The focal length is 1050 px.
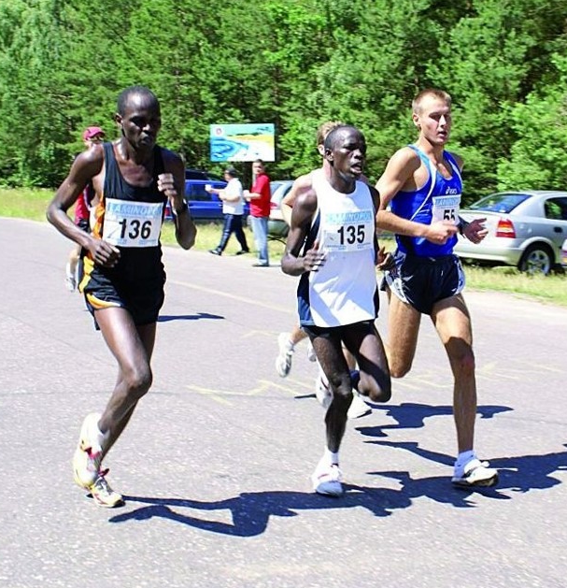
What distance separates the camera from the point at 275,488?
5.43m

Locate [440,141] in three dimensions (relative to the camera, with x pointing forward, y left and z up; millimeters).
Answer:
(5788, -864, 838)

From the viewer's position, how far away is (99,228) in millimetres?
5014

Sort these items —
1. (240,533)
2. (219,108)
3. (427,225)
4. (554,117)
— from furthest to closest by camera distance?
(219,108) > (554,117) > (427,225) > (240,533)

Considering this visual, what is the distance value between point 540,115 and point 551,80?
4.10m

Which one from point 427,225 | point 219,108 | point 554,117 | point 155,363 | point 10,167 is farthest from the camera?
point 10,167

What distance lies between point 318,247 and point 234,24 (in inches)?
1589

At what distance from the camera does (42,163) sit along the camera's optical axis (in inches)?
2337

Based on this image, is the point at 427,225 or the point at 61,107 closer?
the point at 427,225

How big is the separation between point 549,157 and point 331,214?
19394 mm

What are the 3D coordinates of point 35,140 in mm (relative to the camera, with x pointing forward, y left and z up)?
(57833, 13596, 8414)

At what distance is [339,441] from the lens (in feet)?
17.7

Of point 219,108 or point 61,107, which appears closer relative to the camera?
point 219,108

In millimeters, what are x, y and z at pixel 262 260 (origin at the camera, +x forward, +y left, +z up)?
(19468, 397, 622)

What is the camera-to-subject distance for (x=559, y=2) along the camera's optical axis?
2749 centimetres

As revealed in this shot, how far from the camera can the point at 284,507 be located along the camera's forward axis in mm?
5136

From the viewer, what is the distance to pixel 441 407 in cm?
757

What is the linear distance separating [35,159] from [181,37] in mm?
16976

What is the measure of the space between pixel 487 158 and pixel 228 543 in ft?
79.6

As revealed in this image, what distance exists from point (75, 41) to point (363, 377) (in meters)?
56.5

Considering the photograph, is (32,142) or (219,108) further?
(32,142)

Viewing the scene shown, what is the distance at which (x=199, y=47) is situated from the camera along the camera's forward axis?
45108mm

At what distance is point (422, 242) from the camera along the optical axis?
19.4 feet
